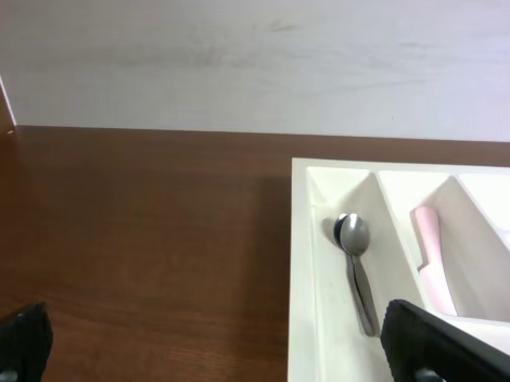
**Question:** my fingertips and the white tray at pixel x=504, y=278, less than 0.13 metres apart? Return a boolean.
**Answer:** False

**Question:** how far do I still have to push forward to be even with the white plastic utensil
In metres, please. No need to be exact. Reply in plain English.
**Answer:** Around 0.27 metres to go.

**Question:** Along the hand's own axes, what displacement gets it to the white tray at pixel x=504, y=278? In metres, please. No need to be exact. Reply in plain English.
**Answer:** Move 0.24 metres right, 0.12 metres down and 0.16 metres forward.

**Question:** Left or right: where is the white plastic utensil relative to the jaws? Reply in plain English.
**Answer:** The white plastic utensil? right.

